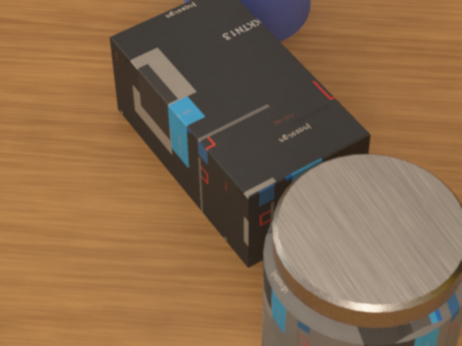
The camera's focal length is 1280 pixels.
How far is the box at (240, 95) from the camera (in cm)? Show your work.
Real size ≈ 9.1 cm
Edge pixels: (166, 168), (287, 50)
Size in pixels = √((287 - 166)² + (168 - 50)²) = 169 px
Distance from the camera = focal length × real size / size in pixels = 1280 × 9.1 / 169 = 68.9 cm
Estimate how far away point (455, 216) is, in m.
0.513
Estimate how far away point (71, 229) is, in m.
0.666
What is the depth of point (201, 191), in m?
0.658
